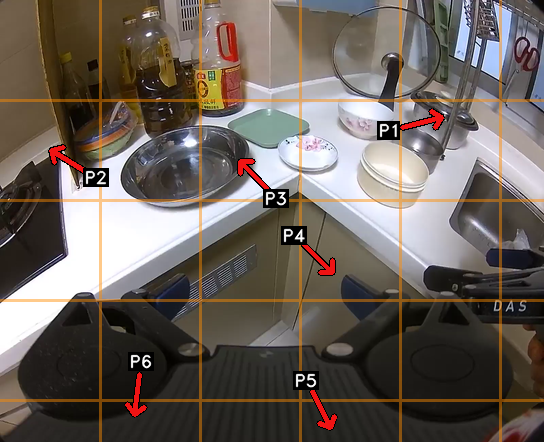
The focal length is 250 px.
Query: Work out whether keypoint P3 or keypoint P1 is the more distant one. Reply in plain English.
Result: Keypoint P1 is more distant.
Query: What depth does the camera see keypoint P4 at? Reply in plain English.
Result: Approximately 0.500 m.
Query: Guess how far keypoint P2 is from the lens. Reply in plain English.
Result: Keypoint P2 sits about 0.503 m away.
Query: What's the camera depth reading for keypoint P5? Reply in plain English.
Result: That's 0.034 m.
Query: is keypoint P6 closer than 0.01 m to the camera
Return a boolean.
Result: False
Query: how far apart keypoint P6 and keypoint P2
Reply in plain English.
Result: Roughly 0.772 m.
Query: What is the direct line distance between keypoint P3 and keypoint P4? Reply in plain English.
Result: Roughly 0.292 m in a straight line.
